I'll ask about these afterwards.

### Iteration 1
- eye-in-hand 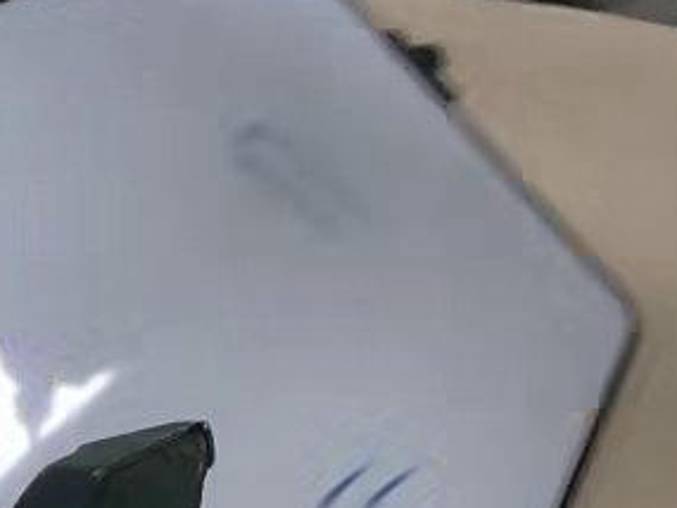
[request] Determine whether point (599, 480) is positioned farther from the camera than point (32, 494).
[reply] yes
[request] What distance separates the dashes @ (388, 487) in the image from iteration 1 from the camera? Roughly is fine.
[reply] around 23 cm
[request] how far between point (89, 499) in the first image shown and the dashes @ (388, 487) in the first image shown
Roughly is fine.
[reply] around 17 cm

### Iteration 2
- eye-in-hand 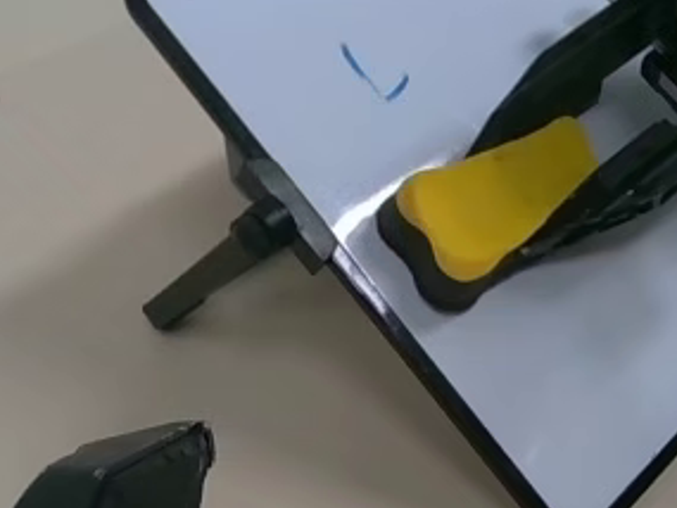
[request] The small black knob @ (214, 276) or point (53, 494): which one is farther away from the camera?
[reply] the small black knob @ (214, 276)
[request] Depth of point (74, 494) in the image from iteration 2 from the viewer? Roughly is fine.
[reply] around 7 cm
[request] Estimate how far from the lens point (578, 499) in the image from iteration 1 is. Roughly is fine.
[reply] around 27 cm
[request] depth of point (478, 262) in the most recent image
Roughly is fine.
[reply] around 24 cm
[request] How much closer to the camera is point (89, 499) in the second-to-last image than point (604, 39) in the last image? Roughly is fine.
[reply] 19 cm
